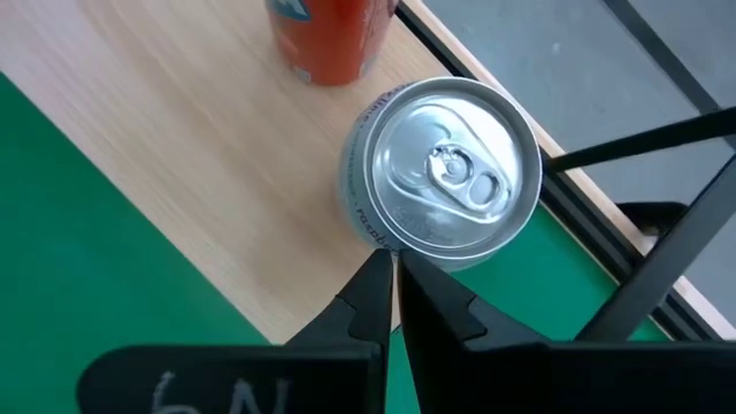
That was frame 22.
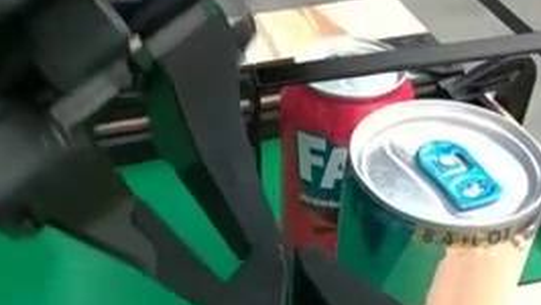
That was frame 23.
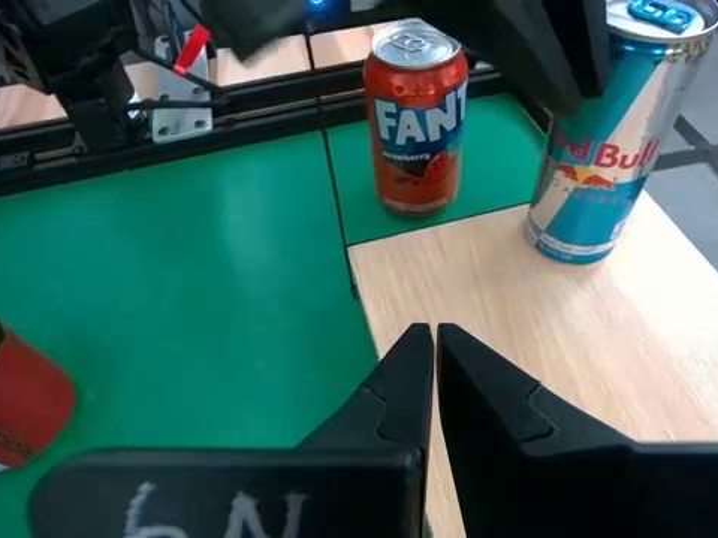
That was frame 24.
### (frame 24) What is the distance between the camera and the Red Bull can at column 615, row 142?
~202 millimeters

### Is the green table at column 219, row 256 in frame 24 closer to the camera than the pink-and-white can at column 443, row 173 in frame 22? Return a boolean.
False

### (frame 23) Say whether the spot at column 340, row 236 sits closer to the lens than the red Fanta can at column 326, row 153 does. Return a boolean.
True

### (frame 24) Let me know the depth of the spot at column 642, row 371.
~226 millimeters

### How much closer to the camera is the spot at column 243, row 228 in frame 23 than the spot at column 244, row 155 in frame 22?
52 millimeters

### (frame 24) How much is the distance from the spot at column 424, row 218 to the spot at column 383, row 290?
~109 millimeters

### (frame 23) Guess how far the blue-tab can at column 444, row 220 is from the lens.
~160 millimeters

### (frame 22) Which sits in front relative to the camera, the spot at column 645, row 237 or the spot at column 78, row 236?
The spot at column 78, row 236

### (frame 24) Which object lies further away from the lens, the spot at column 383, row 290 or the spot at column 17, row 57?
The spot at column 17, row 57

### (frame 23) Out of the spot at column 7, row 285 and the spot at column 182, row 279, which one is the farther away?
The spot at column 7, row 285

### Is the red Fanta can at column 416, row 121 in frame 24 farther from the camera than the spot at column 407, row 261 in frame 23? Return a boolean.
True

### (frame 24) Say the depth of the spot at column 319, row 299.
~329 millimeters

